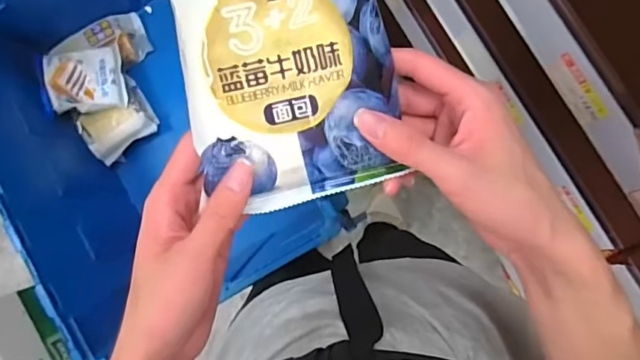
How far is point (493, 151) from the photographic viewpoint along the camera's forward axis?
0.297 metres

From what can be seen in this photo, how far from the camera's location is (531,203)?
0.294m

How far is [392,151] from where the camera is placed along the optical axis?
29.9 cm

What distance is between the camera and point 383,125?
0.297 m

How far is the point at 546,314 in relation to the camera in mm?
335

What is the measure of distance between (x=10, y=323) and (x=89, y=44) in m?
0.570

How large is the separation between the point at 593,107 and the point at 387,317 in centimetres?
25.5

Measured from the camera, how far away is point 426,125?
338 mm

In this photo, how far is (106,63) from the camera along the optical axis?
2.981 ft

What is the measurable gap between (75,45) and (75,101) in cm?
10.7

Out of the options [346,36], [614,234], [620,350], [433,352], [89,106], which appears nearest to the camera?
[346,36]

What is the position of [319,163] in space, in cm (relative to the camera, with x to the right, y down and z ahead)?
(0.0, -1.0, 30.1)

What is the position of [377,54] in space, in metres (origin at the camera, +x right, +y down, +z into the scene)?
(0.033, -0.072, 0.293)

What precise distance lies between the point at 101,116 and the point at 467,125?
0.780 m

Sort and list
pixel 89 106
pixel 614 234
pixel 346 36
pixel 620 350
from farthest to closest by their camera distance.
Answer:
1. pixel 89 106
2. pixel 614 234
3. pixel 620 350
4. pixel 346 36

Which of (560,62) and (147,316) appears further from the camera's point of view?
(560,62)

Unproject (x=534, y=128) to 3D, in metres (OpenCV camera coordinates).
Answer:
(0.269, -0.067, 0.655)

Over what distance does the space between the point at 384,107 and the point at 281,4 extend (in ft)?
0.277

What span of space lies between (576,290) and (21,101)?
847mm

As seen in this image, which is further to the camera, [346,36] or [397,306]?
[397,306]

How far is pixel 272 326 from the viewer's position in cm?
51.8

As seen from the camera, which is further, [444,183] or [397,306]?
[397,306]

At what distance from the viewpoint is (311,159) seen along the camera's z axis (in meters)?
0.299
